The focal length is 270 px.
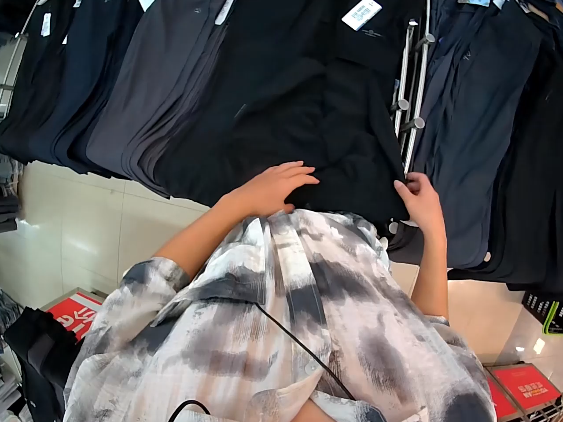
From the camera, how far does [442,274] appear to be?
0.401 metres

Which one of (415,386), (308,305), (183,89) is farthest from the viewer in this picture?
(183,89)

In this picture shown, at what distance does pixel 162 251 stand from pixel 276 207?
0.661ft

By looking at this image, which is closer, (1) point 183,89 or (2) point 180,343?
(2) point 180,343

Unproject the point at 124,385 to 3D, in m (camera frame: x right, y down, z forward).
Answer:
(-0.132, 0.144, 0.162)

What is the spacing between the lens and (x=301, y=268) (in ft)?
0.971

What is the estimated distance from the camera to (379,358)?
190 millimetres

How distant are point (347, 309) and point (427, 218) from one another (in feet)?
0.915

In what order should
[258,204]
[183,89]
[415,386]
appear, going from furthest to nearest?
1. [183,89]
2. [258,204]
3. [415,386]

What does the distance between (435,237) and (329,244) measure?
208 mm

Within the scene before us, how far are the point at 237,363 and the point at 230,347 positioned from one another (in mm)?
17

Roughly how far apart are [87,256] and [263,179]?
5.746 feet

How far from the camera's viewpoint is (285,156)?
1.738ft

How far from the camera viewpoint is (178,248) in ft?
1.251

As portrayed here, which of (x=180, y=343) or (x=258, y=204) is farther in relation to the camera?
(x=258, y=204)

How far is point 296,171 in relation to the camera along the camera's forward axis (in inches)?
19.51

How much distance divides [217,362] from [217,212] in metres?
0.266

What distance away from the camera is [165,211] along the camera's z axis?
149.1cm

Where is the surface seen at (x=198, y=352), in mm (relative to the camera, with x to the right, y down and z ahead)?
(-63, 108, 180)

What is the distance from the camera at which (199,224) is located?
39.7cm

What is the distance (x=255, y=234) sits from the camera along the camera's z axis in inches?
14.17

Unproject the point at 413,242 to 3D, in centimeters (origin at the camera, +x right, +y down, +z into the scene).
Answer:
(29.2, 6.6, 54.5)
